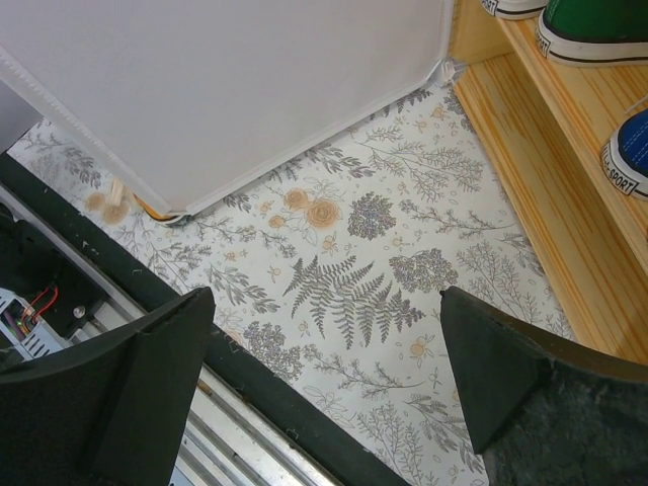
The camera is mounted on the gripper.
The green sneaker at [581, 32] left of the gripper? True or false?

false

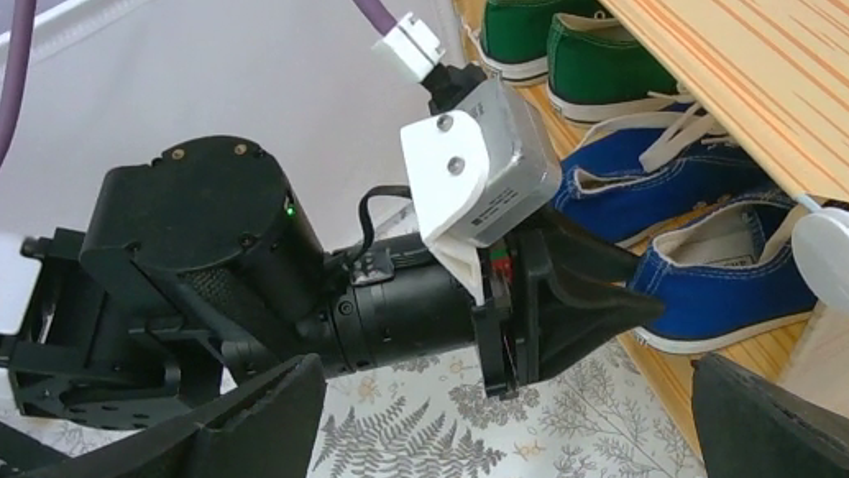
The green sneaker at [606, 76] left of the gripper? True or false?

false

